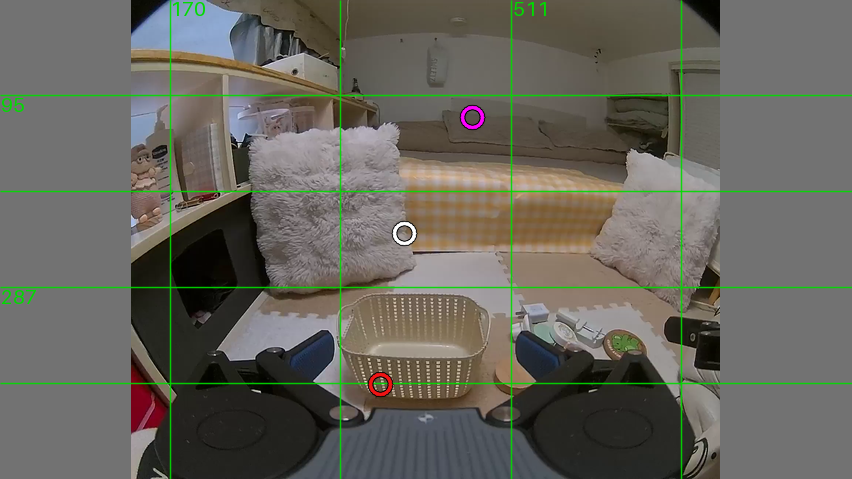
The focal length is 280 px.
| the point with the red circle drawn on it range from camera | 334 millimetres |
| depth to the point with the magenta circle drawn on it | 1747 millimetres |
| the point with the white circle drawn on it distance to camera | 671 millimetres |
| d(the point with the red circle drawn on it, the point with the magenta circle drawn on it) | 1921 millimetres |
